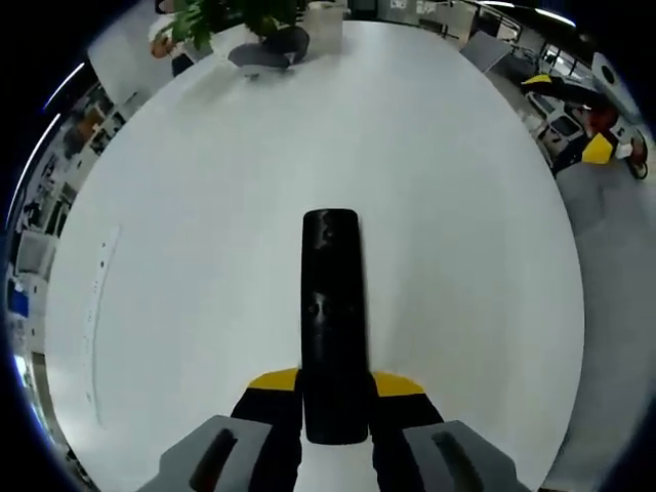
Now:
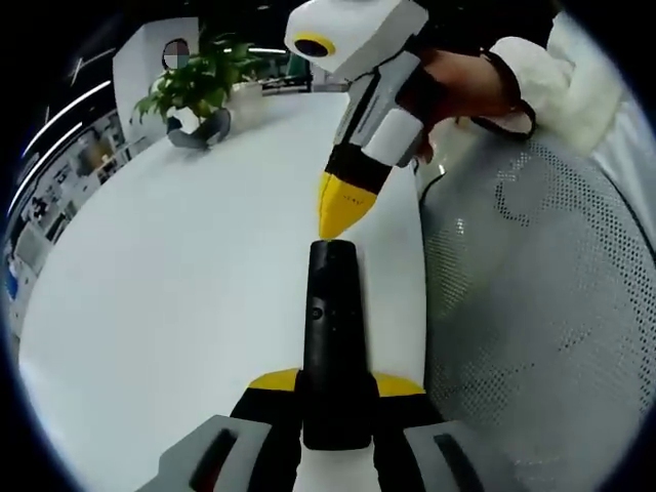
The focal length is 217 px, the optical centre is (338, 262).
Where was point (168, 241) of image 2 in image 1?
[358, 190]
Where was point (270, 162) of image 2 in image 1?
[414, 97]
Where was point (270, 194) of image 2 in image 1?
[457, 142]
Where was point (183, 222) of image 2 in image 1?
[365, 163]
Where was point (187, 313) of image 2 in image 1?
[466, 292]
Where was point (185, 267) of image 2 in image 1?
[427, 231]
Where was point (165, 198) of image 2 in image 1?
[275, 126]
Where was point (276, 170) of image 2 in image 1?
[433, 110]
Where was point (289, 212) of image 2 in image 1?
[492, 171]
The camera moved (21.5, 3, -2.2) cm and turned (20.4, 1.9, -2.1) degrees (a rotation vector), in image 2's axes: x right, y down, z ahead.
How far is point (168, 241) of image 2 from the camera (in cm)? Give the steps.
In image 1: (358, 190)
Lens distortion: too large to triangulate
Depth ≈ 20.1 cm
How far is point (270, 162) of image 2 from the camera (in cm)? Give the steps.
In image 1: (414, 97)
Lens distortion: too large to triangulate
Depth ≈ 31.4 cm
